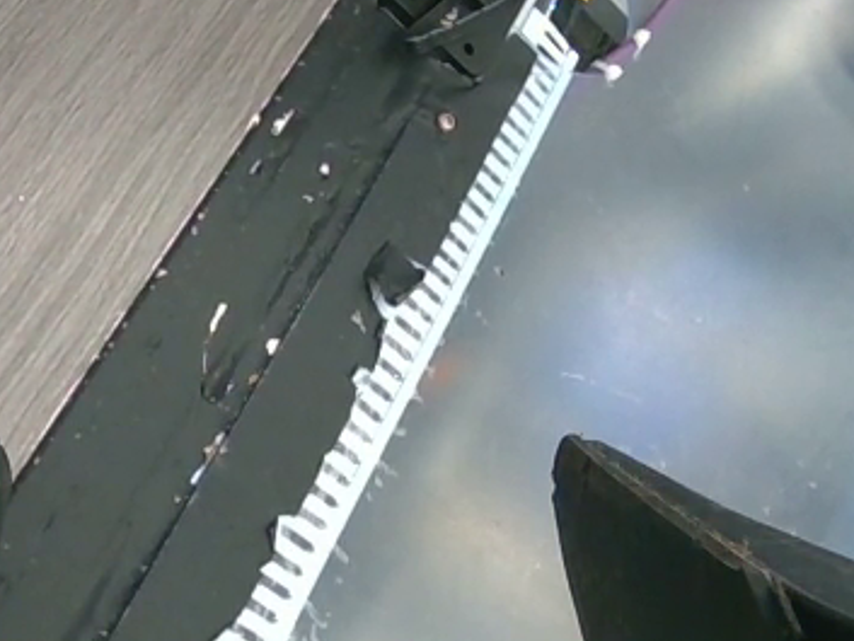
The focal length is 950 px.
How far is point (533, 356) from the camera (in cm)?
47.3
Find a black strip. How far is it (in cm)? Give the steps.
Pixel: (364, 172)
Edge pixels: (87, 377), (300, 496)
Size in the image = √((300 − 87)² + (496 − 377)²) = 244 px
Physical size ≈ 10.2 cm
Distance = focal length × physical size / size in the image = 950 × 10.2 / 244 = 39.7 cm
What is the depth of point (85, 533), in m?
0.354
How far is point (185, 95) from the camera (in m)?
0.399
